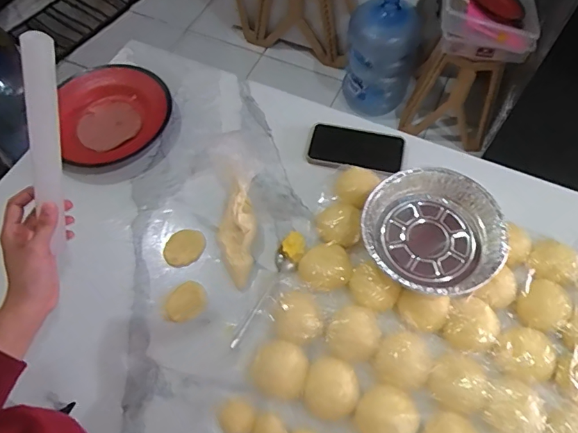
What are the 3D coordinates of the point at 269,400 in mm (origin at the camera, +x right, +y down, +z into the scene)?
(-23, 217, 516)

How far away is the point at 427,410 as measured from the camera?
19.56 inches

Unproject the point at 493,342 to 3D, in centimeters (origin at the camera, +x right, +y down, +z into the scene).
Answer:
(25.0, 15.4, 53.5)

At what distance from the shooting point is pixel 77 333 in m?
0.580

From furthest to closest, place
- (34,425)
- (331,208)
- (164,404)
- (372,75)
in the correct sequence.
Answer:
(372,75) → (331,208) → (164,404) → (34,425)

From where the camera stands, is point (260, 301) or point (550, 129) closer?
point (260, 301)

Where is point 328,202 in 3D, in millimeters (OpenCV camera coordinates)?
(57, -20, 631)

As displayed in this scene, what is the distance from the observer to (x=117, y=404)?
0.534m

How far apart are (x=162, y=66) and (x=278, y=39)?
1280 millimetres

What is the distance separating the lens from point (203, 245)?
0.628 m

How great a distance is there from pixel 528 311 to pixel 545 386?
0.290ft

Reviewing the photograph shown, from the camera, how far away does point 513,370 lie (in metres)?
0.512

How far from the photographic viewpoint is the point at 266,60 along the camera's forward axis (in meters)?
1.989

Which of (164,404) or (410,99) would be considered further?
(410,99)

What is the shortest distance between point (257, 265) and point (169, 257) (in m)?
0.125

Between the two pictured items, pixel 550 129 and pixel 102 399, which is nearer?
pixel 102 399

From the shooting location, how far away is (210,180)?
676 mm

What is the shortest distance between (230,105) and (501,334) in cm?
53.9

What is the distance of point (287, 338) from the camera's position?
0.533 meters

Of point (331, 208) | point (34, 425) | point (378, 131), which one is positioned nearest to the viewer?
point (34, 425)

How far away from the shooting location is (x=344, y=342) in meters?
0.535

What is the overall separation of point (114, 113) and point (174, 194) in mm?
196

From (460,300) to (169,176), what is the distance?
18.17 inches
